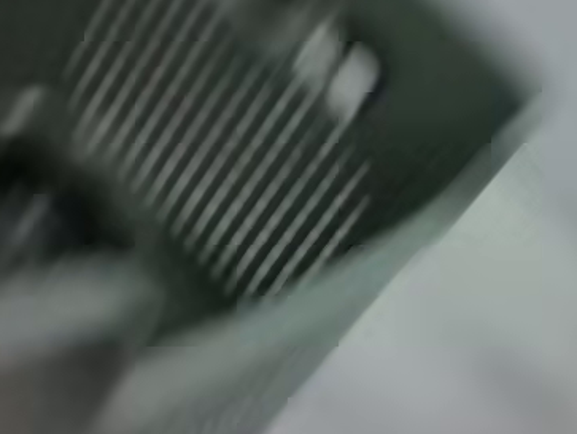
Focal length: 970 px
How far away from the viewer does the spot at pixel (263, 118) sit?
46.4 cm

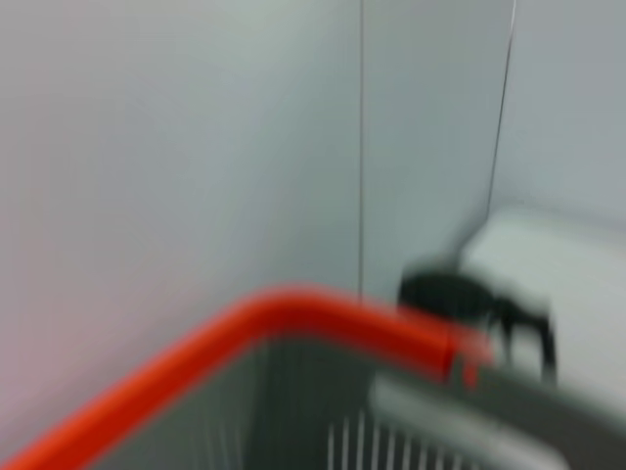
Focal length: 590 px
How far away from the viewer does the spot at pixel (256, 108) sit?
35.3 cm

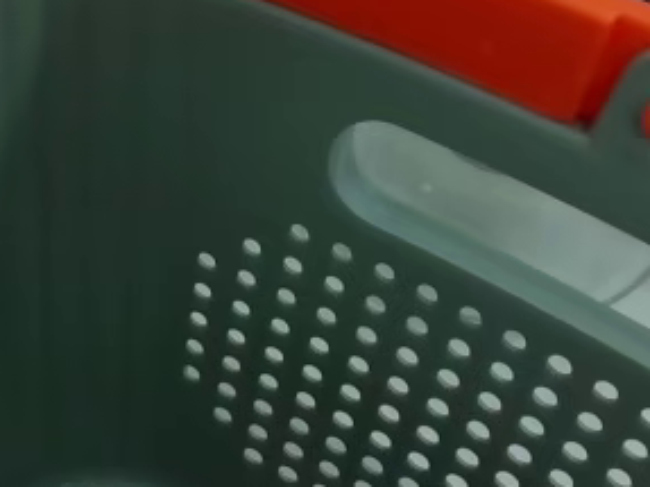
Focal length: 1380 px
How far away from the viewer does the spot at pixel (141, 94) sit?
28.5 cm

